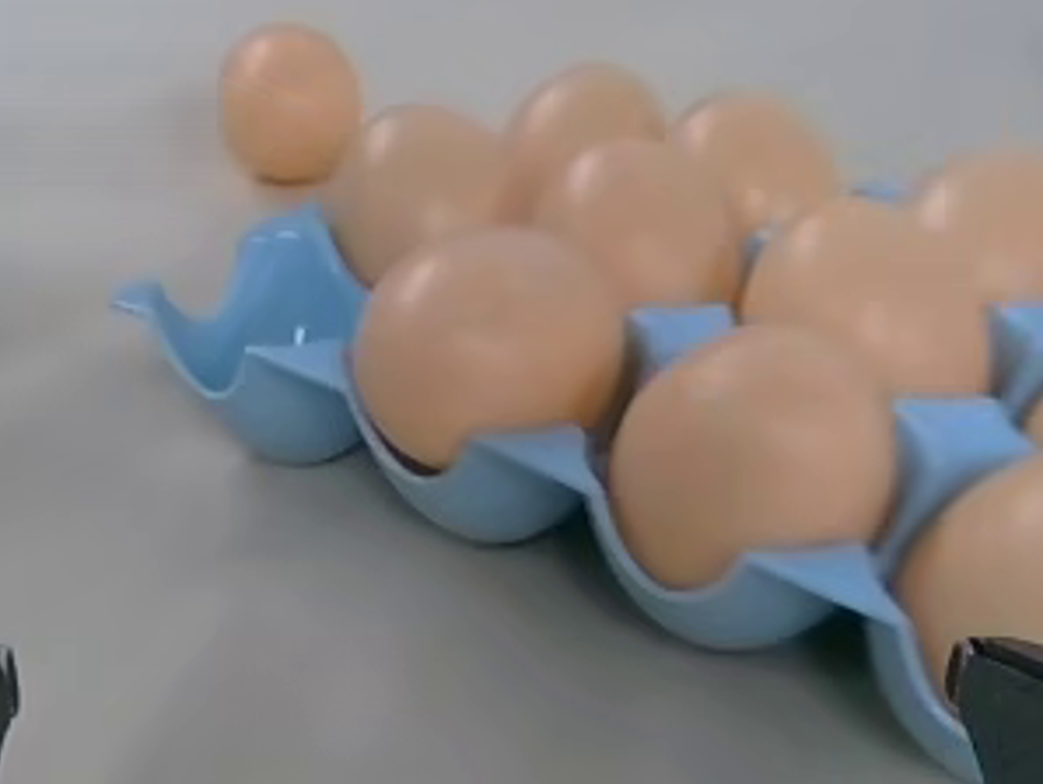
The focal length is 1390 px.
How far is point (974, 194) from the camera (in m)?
0.281
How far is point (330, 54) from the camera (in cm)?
37.7
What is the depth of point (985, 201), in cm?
28.0
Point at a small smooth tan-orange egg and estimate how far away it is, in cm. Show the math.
Location: (757, 442)
Endpoints: (610, 488), (886, 410)
Apparent size = sqrt((886 - 610)**2 + (488 - 410)**2) = 287 px
Real size ~ 4.4 cm
Distance from the camera = focal length * real size / apparent size = 1390 * 4.4 / 287 = 21.3 cm
